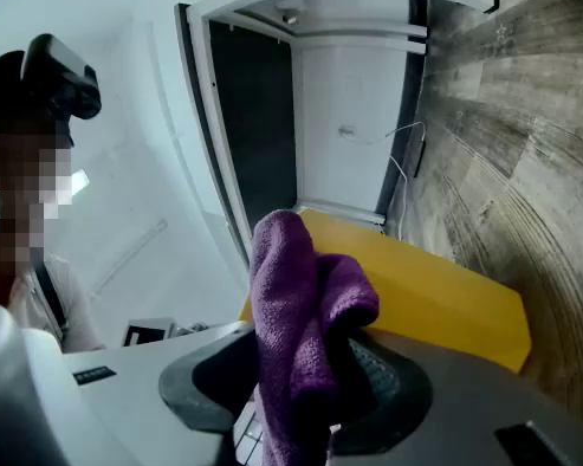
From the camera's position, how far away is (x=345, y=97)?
0.857 meters

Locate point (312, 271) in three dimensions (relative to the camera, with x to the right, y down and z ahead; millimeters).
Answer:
(12, 21, 96)

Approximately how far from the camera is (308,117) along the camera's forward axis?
3.322 feet

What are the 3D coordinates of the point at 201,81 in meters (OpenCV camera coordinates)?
(-0.266, -0.446, 0.402)

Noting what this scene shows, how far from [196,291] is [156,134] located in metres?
3.021

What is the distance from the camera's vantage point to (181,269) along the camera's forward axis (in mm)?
3163

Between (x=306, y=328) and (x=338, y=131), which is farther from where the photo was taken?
(x=338, y=131)

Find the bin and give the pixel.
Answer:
(438, 292)

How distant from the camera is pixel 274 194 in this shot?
105.6 cm

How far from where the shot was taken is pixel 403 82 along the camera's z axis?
2.205 ft

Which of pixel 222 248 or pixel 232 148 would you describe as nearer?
pixel 232 148

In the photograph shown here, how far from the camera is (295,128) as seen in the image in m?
1.064

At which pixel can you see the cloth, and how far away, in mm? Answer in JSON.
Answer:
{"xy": [295, 319], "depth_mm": 81}

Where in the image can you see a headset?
[54, 75]

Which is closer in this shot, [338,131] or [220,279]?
[338,131]

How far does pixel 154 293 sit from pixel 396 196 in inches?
148.50

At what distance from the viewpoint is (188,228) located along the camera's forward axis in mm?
2619

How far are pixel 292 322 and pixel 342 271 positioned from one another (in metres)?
0.038

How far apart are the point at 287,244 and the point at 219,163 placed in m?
0.611

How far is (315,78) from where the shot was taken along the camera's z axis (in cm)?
83.9
